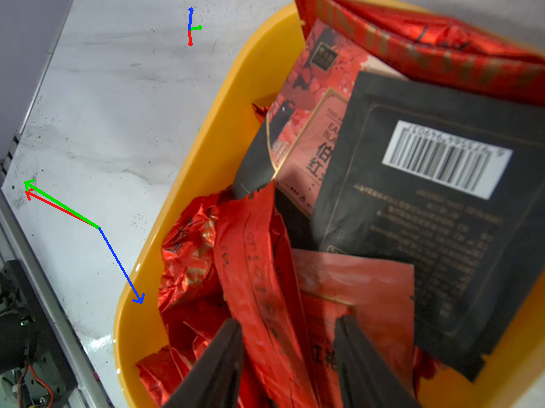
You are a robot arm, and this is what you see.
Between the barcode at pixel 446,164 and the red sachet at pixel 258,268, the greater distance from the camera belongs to the red sachet.
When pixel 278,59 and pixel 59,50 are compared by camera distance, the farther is pixel 59,50.
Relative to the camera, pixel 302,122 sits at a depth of 11cm.
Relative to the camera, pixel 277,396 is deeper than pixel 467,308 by 3cm.
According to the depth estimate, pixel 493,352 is 8cm from the camera.
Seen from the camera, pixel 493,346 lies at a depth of 7cm.
